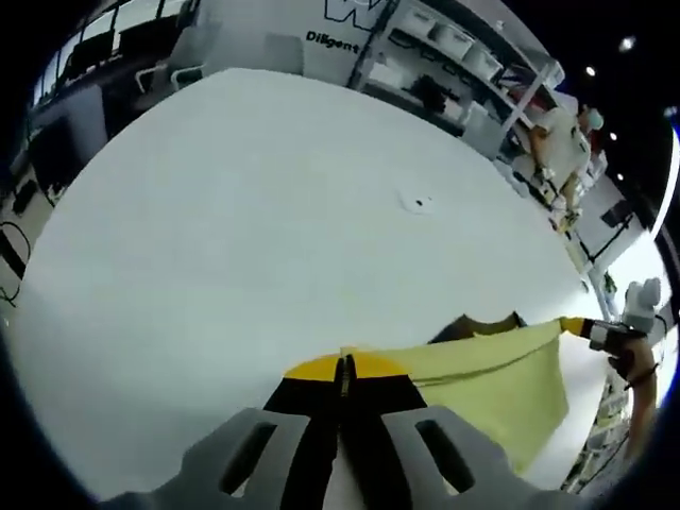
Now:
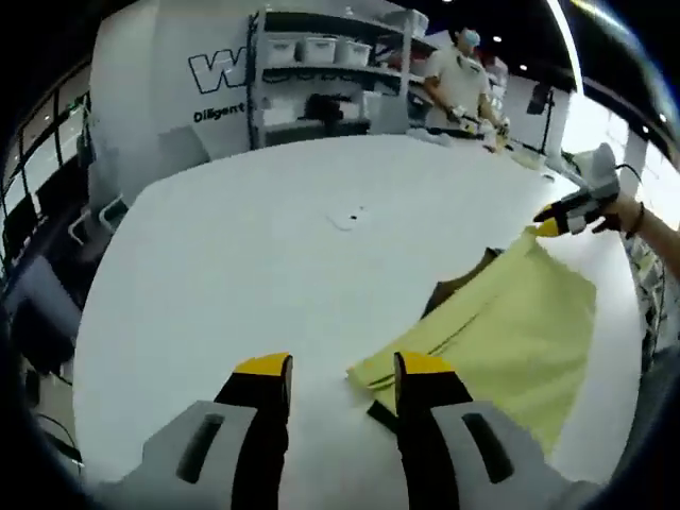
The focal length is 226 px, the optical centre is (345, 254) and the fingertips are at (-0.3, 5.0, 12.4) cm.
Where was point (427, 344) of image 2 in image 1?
[427, 371]
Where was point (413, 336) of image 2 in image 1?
[418, 355]
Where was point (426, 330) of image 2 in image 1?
[430, 357]
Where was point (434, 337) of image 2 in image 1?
[434, 367]
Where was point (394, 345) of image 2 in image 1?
[396, 353]
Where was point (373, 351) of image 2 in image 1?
[375, 346]
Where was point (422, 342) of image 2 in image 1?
[423, 366]
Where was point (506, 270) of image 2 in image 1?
[519, 345]
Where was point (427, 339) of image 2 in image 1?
[428, 366]
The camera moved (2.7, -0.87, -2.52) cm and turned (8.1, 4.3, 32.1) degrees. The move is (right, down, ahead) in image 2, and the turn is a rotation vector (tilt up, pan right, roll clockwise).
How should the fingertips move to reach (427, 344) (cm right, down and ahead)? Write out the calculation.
Same point in image 1: (427, 371)
Lens distortion: too large to triangulate
Depth ≈ 16.2 cm
Right of the camera ≈ 6.6 cm
Down from the camera ≈ 7.2 cm
Offset = (right, down, depth) - fingertips = (6.6, 7.2, 16.2) - (-0.3, 5.0, 12.4) = (6.9, 2.2, 3.8) cm
Between the fingers? no
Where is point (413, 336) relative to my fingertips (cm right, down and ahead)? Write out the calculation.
Same point in image 1: (418, 355)
Lens distortion: too large to triangulate
Depth ≈ 16.9 cm
Right of the camera ≈ 5.6 cm
Down from the camera ≈ 6.6 cm
Offset = (right, down, depth) - fingertips = (5.6, 6.6, 16.9) - (-0.3, 5.0, 12.4) = (5.9, 1.6, 4.5) cm
Between the fingers? no
